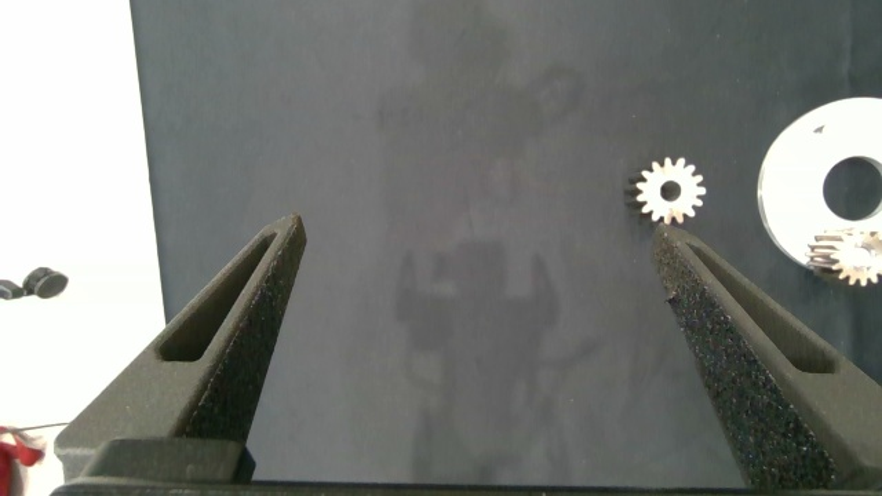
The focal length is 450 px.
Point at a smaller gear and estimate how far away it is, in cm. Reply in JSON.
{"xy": [669, 186], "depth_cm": 35.3}
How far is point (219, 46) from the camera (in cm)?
38.8
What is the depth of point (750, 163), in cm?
35.9
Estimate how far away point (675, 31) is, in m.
0.359
